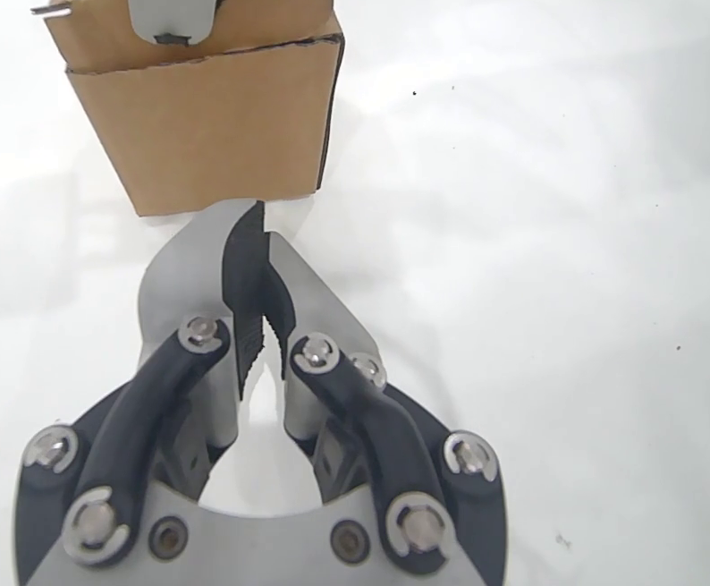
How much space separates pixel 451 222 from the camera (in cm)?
20.2

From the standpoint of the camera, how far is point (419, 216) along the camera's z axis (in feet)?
0.658

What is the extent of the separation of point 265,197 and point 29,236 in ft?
0.359

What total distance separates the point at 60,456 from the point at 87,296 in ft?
0.393

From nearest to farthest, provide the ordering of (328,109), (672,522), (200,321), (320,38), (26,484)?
(26,484)
(200,321)
(320,38)
(328,109)
(672,522)

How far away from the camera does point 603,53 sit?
25.3 centimetres

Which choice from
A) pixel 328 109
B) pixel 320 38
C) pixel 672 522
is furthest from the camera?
pixel 672 522

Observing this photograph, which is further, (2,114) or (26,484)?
(2,114)

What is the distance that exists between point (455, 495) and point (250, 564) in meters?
0.032

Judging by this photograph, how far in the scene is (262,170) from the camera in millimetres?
167

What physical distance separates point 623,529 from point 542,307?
82 millimetres

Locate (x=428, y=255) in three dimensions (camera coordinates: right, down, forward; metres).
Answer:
(0.031, -0.017, 0.195)

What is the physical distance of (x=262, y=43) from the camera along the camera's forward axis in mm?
122

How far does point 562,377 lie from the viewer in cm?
18.8

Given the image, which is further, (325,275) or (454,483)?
(325,275)

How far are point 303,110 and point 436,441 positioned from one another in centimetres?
11.6

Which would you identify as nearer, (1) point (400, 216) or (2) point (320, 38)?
(2) point (320, 38)

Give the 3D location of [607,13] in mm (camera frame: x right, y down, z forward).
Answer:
(153, -167, 265)

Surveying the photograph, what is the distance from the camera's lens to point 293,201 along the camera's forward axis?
0.632 feet

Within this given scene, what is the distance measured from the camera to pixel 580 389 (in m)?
0.188

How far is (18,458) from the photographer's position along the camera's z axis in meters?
0.141

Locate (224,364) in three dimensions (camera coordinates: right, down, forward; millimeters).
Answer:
(-24, 14, 79)

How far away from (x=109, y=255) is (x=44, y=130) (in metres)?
0.084
